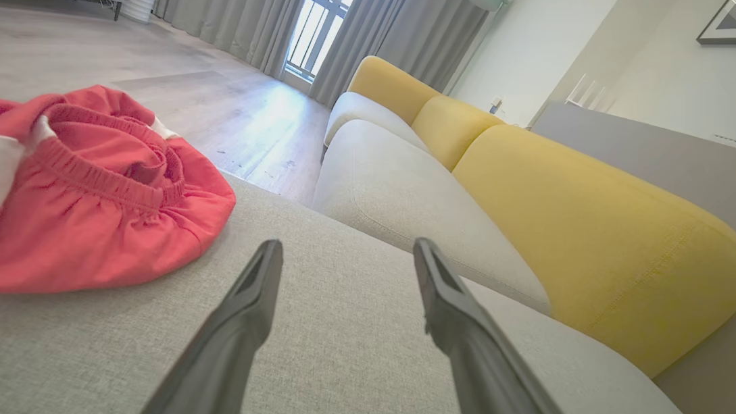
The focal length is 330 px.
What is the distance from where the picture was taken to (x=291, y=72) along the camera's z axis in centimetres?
358.1

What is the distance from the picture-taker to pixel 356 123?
1.484 metres

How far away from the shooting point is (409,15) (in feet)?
11.194

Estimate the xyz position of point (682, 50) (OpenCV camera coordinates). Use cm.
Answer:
(142.6, -71.0, 154.2)

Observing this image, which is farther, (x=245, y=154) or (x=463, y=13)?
(x=463, y=13)

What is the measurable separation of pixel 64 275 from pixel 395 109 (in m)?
2.824

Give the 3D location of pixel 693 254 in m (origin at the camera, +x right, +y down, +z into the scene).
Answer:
(0.661, 0.097, 0.679)

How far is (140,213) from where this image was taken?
0.210 m

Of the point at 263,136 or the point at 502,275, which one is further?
the point at 263,136

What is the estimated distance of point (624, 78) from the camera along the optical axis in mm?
1790

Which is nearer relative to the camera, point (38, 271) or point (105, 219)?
point (38, 271)

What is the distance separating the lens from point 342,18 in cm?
349.8

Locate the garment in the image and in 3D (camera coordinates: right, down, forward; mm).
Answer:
(63, 194), at (-178, -8, 177)

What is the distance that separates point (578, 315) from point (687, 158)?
0.693m

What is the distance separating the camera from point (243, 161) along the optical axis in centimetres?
139.3

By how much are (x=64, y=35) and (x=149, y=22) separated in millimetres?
1467

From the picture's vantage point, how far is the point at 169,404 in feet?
0.175

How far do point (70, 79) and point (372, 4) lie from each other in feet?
9.465
